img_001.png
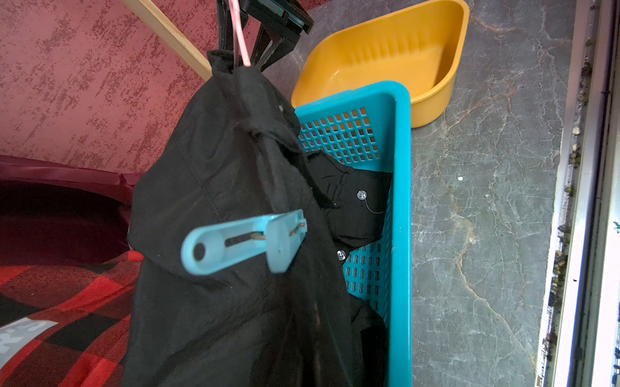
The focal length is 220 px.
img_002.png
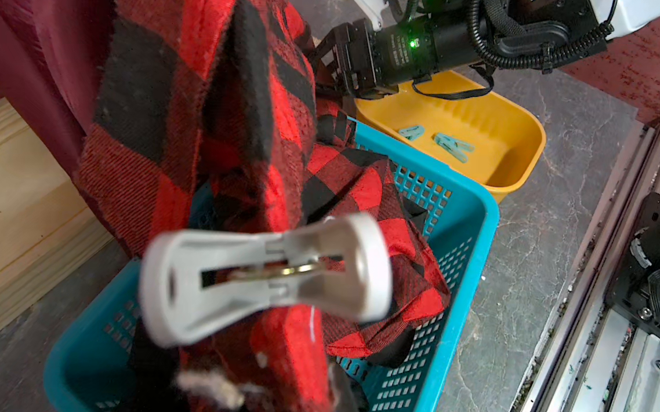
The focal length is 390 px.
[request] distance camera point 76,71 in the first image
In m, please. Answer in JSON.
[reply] {"estimate_m": 0.427}
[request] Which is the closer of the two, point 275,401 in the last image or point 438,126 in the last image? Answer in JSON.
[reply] {"estimate": "point 275,401 in the last image"}
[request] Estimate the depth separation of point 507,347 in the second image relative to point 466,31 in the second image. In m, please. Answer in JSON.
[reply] {"estimate_m": 0.114}
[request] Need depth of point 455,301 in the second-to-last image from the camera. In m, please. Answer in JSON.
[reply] {"estimate_m": 0.213}
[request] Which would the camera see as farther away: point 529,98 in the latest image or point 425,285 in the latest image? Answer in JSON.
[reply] {"estimate": "point 529,98 in the latest image"}
